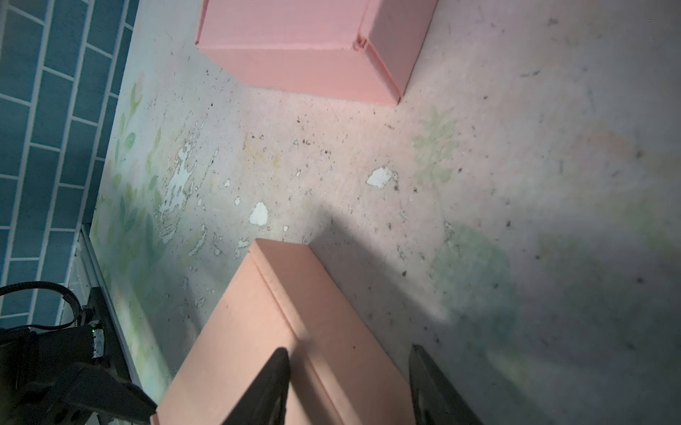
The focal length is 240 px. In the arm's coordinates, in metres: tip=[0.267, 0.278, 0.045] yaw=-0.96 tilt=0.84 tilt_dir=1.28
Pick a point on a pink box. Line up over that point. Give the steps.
Pink box: pixel (341, 49)
Where the gripper would land: (343, 359)
Gap right in the image: about 0.008 m
Gap up in the image: about 0.115 m
Image right, in the arm's axes = (cos(yaw), sin(yaw)) = (cos(-0.96), sin(-0.96)) = (0.574, -0.819)
Image up, in the arm's axes = (-sin(yaw), cos(yaw)) = (0.819, 0.574)
Move = gap right * image right + gap up * image up = 0.008 * (0.574, -0.819) + 0.115 * (0.819, 0.574) = (0.099, 0.059) m
New position = tip + move = (0.267, 0.278) + (0.099, 0.059) = (0.366, 0.337) m
Length of the move = sqrt(0.099^2 + 0.059^2) = 0.115 m
Lined up before moving (within 0.02 m)? 0.115 >= 0.02, so no
